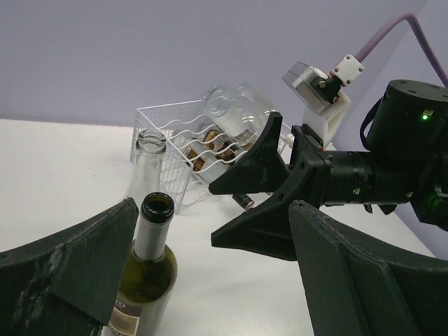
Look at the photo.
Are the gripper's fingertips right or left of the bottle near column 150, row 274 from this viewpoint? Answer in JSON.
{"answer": "right"}
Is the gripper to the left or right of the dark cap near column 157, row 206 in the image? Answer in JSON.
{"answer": "right"}
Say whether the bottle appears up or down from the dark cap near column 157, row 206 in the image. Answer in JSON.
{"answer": "down"}
